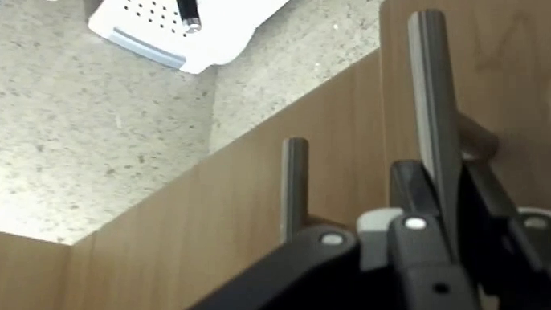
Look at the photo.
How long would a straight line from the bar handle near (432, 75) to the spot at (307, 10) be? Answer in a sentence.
Taking depth into account, the bar handle near (432, 75) and the spot at (307, 10) are 796 millimetres apart.

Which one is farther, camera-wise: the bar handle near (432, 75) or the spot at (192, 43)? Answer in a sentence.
Comparing how far the bar handle near (432, 75) and the spot at (192, 43) are from the camera, the farther is the spot at (192, 43).

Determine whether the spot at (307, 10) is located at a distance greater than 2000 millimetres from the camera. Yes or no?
No.

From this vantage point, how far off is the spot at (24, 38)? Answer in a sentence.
The spot at (24, 38) appears at a camera distance of 925 millimetres.

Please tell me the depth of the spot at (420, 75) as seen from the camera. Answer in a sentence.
From the look of it, the spot at (420, 75) is 167 millimetres from the camera.

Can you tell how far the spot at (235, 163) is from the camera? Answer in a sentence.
The spot at (235, 163) has a depth from the camera of 359 millimetres.

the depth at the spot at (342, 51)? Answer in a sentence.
The distance from the camera to the spot at (342, 51) is 822 millimetres.

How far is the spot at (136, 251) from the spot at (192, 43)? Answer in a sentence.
A straight line from the spot at (136, 251) to the spot at (192, 43) would be 687 millimetres long.

